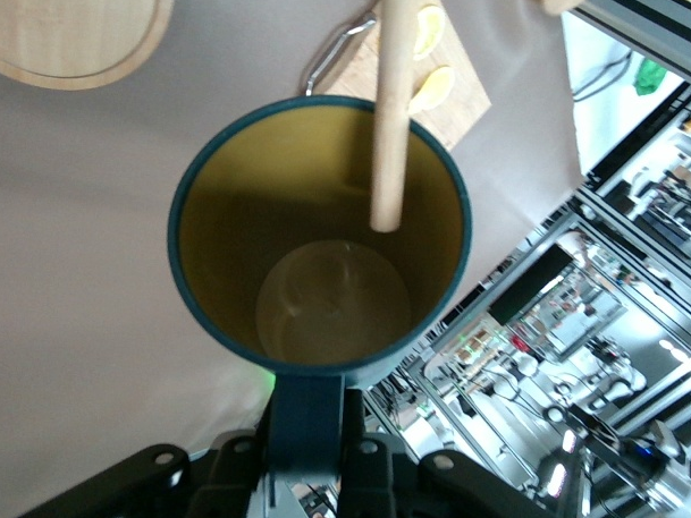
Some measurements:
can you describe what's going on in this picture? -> a black gripper is holding a blue-rimmed mug by its handle over a pale tabletop, with some liquid in the bottom of the mug. a wooden stick pokes in over the mug, and a wooden board with yellow lemon-like slices sits behind it. off to the right there's a cluttered workspace with metal frames and robotic equipment.
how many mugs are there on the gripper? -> just one
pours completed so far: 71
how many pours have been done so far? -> 71 pours have been completed so far.
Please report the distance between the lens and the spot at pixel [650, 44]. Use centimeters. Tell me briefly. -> 46.1cm, roughly.
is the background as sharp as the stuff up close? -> no, the lab area in the background looks softer and a bit blurry.
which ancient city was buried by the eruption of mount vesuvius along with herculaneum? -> that was pompeii, buried in 79 ad.
